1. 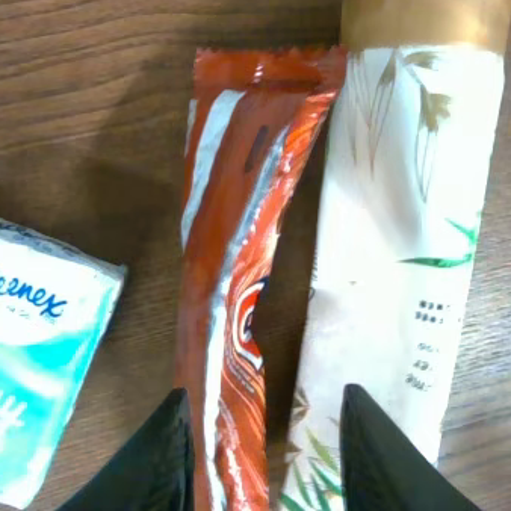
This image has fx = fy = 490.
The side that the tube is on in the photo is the right.
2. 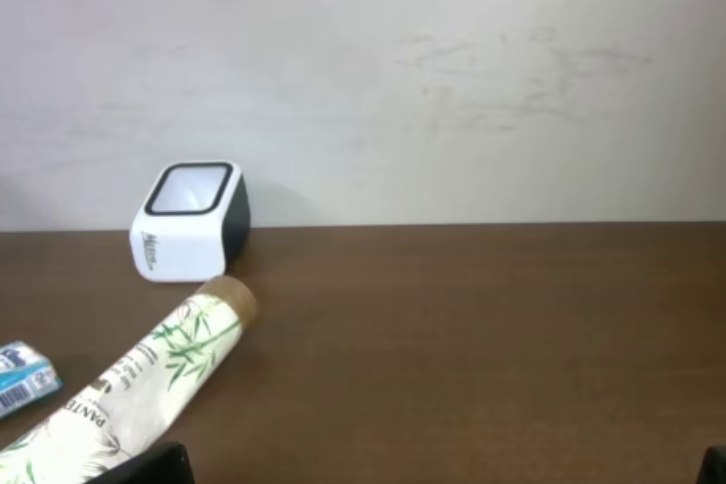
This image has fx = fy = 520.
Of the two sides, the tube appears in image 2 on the left.
